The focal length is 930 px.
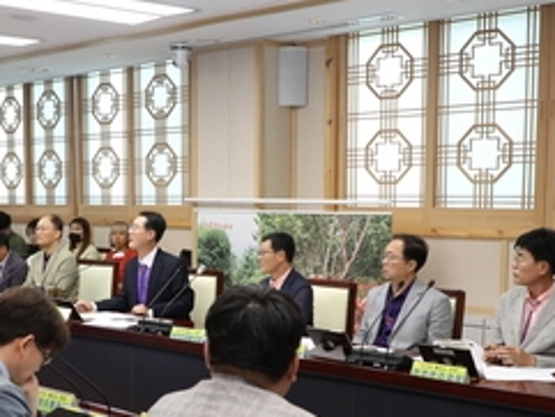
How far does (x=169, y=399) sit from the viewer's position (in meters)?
1.73

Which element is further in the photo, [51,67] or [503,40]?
[51,67]

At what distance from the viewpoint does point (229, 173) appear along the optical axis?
26.1ft

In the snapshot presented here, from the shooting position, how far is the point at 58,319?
2.25 metres

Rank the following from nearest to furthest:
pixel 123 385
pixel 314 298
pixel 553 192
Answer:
pixel 123 385, pixel 314 298, pixel 553 192

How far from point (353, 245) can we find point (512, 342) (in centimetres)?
269

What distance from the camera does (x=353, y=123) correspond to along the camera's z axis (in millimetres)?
7586

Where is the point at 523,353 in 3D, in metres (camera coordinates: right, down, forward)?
(0.95, 0.57, 3.76)

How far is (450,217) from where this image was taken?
7.04 meters

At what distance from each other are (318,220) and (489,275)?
126cm

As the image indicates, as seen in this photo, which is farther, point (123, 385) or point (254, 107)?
point (254, 107)

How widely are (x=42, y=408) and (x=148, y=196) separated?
6154mm

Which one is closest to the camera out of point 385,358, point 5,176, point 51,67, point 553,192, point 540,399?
point 540,399

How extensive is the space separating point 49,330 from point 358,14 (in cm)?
486

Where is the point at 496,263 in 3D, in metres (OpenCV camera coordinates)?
(1.51, 0.40, 6.80)

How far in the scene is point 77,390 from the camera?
4205mm

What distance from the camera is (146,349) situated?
13.2 feet

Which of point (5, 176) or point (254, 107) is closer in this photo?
point (254, 107)

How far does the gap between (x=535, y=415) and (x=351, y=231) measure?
4048 mm

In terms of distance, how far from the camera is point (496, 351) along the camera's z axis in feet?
12.3

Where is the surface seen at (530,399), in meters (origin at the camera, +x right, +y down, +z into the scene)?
(0.76, 0.58, 2.91)

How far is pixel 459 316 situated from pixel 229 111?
3834mm

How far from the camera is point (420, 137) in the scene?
23.7ft
